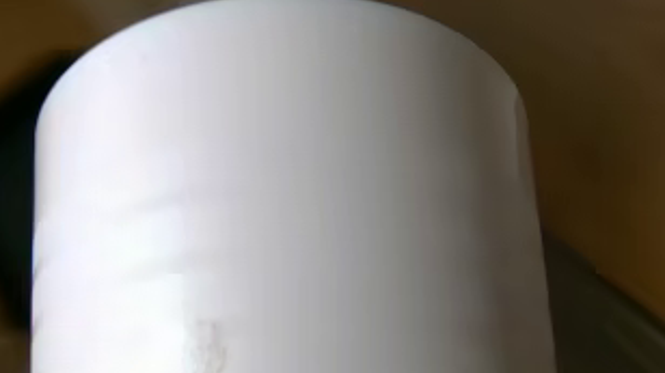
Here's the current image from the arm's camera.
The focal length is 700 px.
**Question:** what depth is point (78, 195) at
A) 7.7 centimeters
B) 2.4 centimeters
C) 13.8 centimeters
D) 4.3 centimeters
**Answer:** A) 7.7 centimeters

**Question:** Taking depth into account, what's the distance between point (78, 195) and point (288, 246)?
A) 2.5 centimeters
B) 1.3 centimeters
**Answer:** A) 2.5 centimeters

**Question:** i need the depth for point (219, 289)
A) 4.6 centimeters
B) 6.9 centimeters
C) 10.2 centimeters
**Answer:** B) 6.9 centimeters

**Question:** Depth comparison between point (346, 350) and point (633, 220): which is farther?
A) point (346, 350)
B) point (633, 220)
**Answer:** B) point (633, 220)

